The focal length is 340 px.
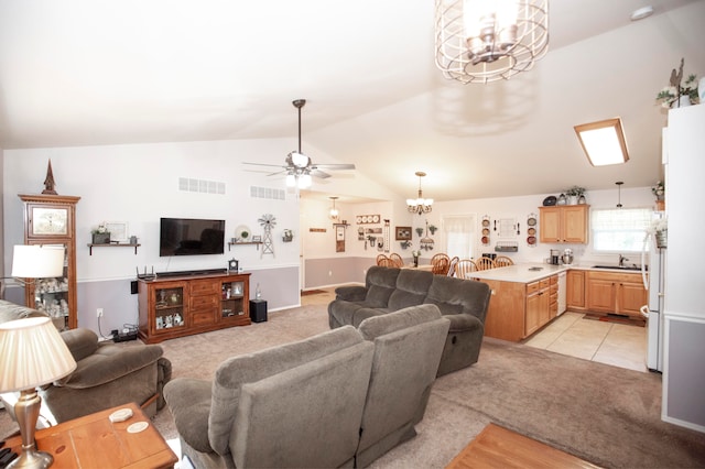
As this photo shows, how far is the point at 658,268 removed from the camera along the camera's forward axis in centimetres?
347

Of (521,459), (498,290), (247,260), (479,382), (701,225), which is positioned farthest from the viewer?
(247,260)

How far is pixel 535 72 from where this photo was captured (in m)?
3.87

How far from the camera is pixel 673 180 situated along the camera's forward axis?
2521 mm

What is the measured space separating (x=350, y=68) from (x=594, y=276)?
223 inches

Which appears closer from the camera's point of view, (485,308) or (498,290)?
(485,308)

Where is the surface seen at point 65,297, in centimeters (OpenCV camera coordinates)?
(-353, 78, 415)

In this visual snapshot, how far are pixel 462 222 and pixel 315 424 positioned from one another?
7430 millimetres

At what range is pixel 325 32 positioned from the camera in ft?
8.05

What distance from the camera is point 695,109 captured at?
8.04ft

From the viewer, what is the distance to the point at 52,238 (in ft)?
12.9

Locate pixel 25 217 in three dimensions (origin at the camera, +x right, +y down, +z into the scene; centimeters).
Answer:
(-365, -19, 378)

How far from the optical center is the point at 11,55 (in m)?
1.99

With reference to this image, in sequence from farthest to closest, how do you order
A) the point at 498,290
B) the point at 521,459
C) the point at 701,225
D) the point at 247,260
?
the point at 247,260 > the point at 498,290 > the point at 701,225 > the point at 521,459

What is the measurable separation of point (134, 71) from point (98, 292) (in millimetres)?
3464

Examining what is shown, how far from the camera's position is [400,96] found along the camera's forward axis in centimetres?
451

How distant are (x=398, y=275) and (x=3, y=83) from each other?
414 cm

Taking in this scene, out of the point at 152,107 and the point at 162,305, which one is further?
the point at 162,305

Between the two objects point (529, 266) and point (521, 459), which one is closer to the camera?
point (521, 459)

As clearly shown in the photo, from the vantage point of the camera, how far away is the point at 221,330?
5141 millimetres

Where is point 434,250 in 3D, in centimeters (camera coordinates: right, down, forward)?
(216, 42, 891)

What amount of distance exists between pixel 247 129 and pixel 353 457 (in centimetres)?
458

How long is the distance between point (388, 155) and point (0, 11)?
5.67 m
